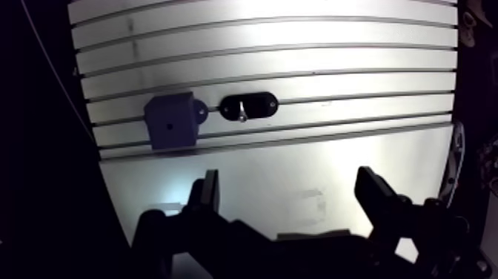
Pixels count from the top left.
### How wide is the black oval holder, for grasping purposes?
~0.045 meters

### how far is it the tabletop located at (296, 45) to the blue block located at (172, 122)
~0.254 meters

### Tell me how long the black oval holder is, end to end.
~0.106 meters

### Depth of the blue block from the viewer?
~0.446 meters

### Where along the depth axis is the tabletop, counting from the camera?
~0.478 meters

